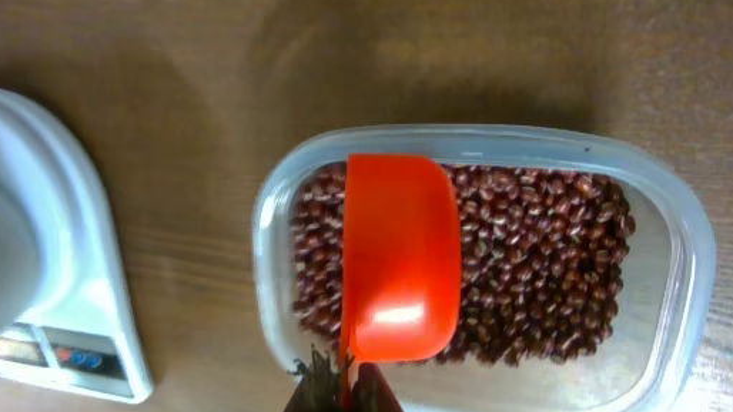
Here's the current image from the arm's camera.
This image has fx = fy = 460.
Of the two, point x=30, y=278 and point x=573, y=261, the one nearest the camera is point x=573, y=261.
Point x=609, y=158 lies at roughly 14 centimetres from the camera.
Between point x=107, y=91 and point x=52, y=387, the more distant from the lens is point x=52, y=387.
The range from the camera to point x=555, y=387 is 24 centimetres.
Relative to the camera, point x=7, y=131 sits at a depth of 25 centimetres.
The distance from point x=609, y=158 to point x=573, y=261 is 7 centimetres.
